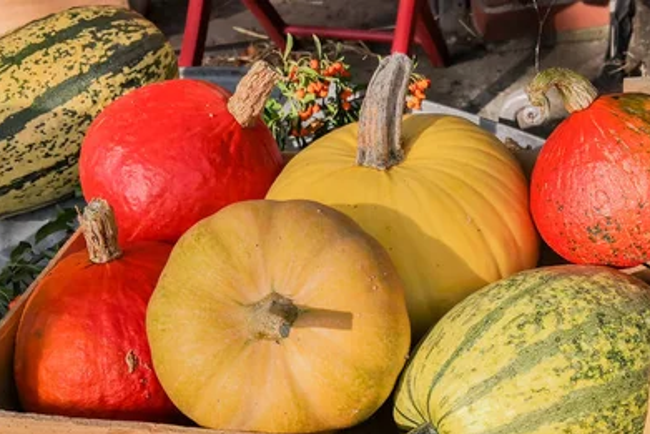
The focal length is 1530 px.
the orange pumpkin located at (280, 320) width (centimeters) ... 16
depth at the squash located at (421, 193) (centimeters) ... 106
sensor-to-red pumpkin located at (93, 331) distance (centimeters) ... 103
